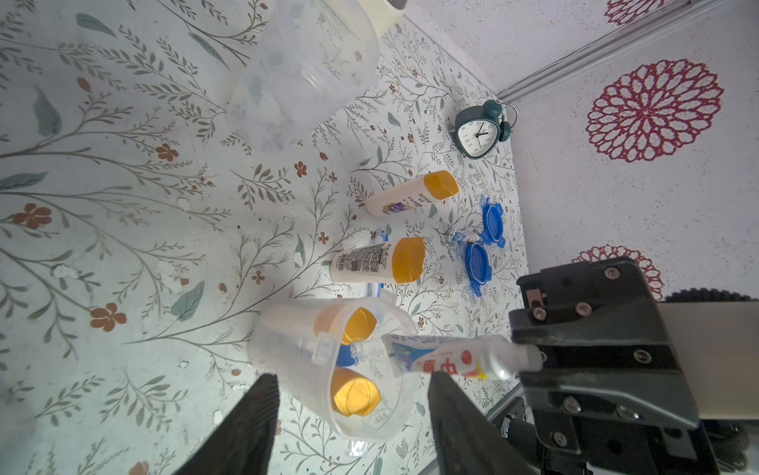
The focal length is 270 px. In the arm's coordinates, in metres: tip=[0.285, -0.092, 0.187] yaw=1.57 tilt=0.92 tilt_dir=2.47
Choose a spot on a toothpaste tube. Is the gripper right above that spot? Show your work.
Toothpaste tube: at (486, 357)
Going straight down, the gripper lands at: (361, 385)
Gap right in the image ≈ 0.070 m
Gap up in the image ≈ 0.001 m
Image right, in the arm's axes = (cos(yaw), sin(yaw)) = (cos(1.57), sin(1.57)) = (0.001, 1.000)
Image up, in the arm's axes = (-sin(yaw), cos(yaw)) = (-1.000, 0.001)
Move = gap right · image right + gap up · image up = 0.070 · (0.001, 1.000) + 0.001 · (-1.000, 0.001) = (-0.001, 0.070) m
Goal = tip + move = (0.285, -0.092) + (-0.001, 0.070) = (0.284, -0.022) m
Length of the move = √((-0.001)² + 0.070²) = 0.070 m
Lined up (within 0.02 m)? 0.070 ≥ 0.02, so no
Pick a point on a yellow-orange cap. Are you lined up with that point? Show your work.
Yellow-orange cap: at (441, 183)
Going straight down, the gripper lands at: (361, 385)
Gap right in the image ≈ 0.169 m
Gap up in the image ≈ 0.136 m
Image right, in the arm's axes = (cos(yaw), sin(yaw)) = (cos(1.57), sin(1.57)) = (0.001, 1.000)
Image up, in the arm's axes = (-sin(yaw), cos(yaw)) = (-1.000, 0.001)
Move = gap right · image right + gap up · image up = 0.169 · (0.001, 1.000) + 0.136 · (-1.000, 0.001) = (-0.136, 0.169) m
Goal = tip + move = (0.285, -0.092) + (-0.136, 0.169) = (0.149, 0.077) m
Length of the move = √((-0.136)² + 0.169²) = 0.217 m
Lined up (within 0.02 m)? 0.217 ≥ 0.02, so no
